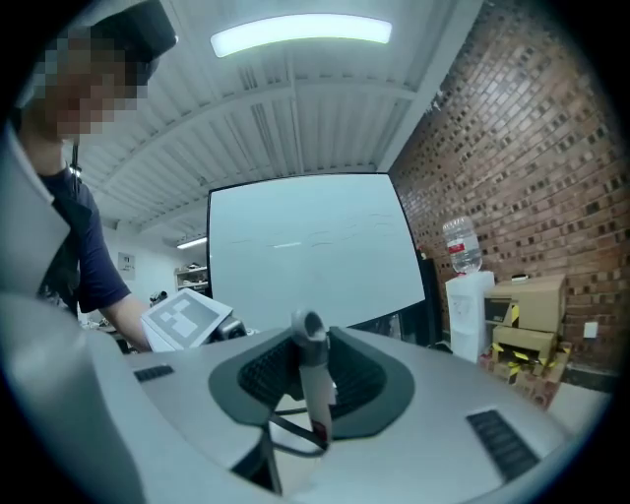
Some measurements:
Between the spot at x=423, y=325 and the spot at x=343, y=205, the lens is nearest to the spot at x=343, y=205.
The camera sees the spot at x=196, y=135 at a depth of 1.273m.
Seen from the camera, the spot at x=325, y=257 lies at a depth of 0.748m.
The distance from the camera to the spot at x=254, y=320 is 0.643m.
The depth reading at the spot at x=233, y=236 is 0.723m.
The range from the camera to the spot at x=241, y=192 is 0.783m.
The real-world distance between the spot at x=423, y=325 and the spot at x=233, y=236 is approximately 2.008m.
